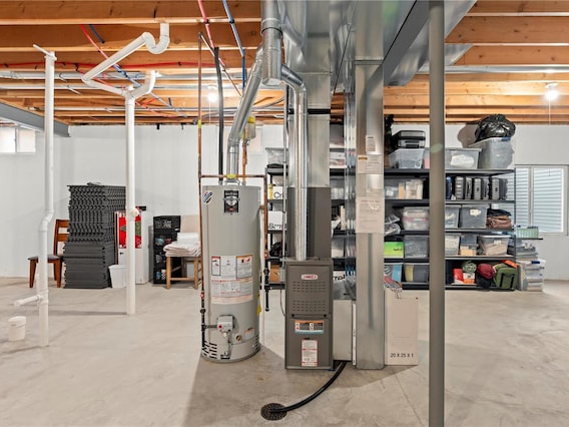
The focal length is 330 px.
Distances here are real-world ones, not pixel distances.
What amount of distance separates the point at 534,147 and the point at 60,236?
8135 mm

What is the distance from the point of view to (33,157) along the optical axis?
19.2ft

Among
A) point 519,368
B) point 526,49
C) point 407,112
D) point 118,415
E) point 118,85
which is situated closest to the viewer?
point 118,415

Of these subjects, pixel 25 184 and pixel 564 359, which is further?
pixel 25 184

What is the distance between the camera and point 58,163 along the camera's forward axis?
19.2 feet

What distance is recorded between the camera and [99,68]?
10.0 feet

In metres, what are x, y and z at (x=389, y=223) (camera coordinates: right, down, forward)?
(1.57, 0.14, 4.87)

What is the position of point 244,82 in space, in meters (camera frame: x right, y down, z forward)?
(-0.34, -1.12, 2.86)

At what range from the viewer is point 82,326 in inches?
138

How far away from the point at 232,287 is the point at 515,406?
2.08 metres

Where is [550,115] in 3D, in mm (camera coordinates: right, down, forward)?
(4271, -1567, 5126)

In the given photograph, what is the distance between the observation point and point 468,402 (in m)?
2.10

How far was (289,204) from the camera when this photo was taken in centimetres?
302

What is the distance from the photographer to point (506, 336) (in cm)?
314

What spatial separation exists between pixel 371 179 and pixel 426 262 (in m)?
2.97

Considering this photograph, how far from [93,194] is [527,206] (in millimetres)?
7116

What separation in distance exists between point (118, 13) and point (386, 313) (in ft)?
10.4

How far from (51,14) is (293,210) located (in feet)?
7.97

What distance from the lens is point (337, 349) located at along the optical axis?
2.61 meters

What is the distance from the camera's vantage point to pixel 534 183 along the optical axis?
555 cm

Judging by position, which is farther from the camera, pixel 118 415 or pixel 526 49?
pixel 526 49

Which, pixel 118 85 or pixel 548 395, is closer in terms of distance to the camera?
pixel 548 395

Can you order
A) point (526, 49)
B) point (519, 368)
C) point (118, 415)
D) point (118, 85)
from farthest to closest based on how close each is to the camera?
point (118, 85) → point (526, 49) → point (519, 368) → point (118, 415)
